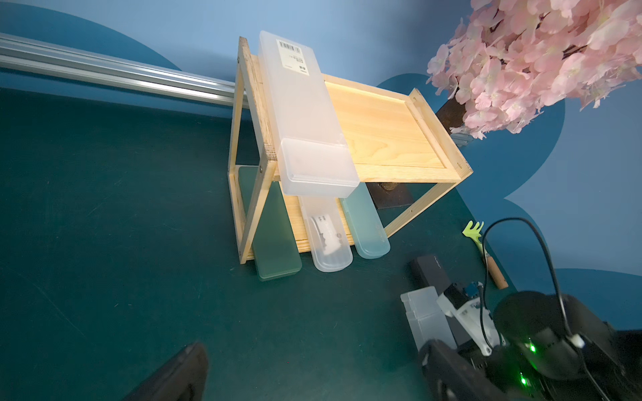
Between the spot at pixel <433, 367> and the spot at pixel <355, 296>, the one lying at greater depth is the spot at pixel <355, 296>.
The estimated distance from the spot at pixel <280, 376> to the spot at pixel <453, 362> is 0.31 m.
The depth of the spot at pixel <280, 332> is 0.34 m.
